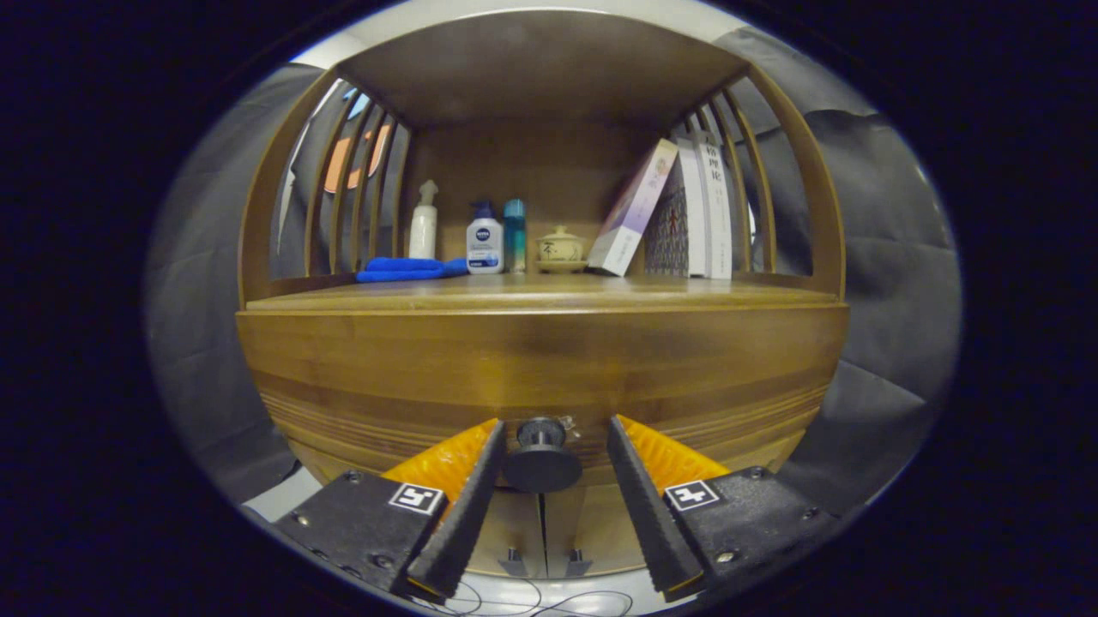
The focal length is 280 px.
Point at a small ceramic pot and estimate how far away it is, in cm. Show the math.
Location: (558, 245)
Edges: (538, 243), (583, 243)
Apparent span = 583 − 538 = 45 px
Actual span ≈ 6.8 cm
Distance from the camera = focal length × actual span ÷ apparent span = 280 × 6.8 ÷ 45 = 42.3 cm
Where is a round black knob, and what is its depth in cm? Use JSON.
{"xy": [543, 470], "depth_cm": 11.2}
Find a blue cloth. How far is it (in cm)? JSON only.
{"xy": [387, 268], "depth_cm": 31.7}
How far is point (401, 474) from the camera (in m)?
0.076
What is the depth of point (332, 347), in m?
0.126
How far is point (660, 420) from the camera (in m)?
0.148
